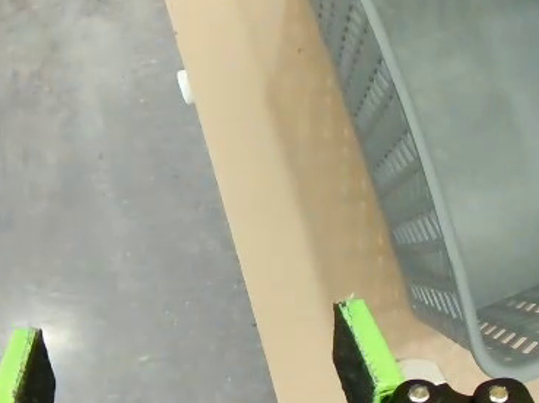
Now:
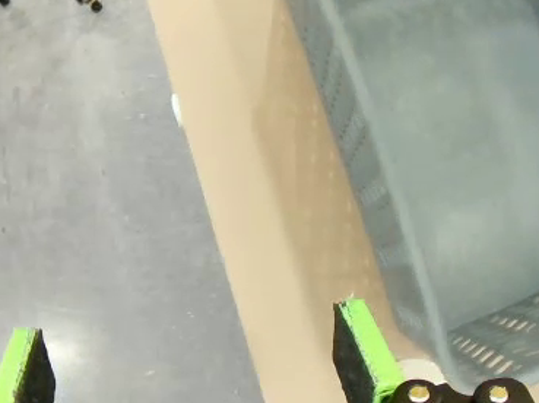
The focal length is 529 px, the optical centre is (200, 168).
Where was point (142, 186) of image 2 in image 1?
[140, 171]
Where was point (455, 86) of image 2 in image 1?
[470, 67]
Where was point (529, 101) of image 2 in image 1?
out of view
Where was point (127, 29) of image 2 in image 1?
[128, 14]
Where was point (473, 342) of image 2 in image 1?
[492, 325]
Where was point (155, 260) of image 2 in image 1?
[151, 246]
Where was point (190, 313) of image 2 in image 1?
[185, 300]
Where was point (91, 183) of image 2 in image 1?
[88, 167]
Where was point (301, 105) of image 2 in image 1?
[315, 81]
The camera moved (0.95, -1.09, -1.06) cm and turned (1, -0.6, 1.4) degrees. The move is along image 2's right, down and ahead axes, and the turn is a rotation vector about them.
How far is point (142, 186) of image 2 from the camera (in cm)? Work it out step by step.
Match in image 1: (140, 171)
Lens distortion: small
With the camera's turn undone = (140, 171) rotated by (-1, 0.6, -1.4) degrees = (146, 182)
Shift in x = 146 − 142 = 4 px, too small to triangulate
Depth by eye ≈ 126.9 cm
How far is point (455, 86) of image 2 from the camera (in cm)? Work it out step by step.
Match in image 1: (470, 67)
Lens distortion: too large to triangulate
Depth by eye ≈ 32.7 cm
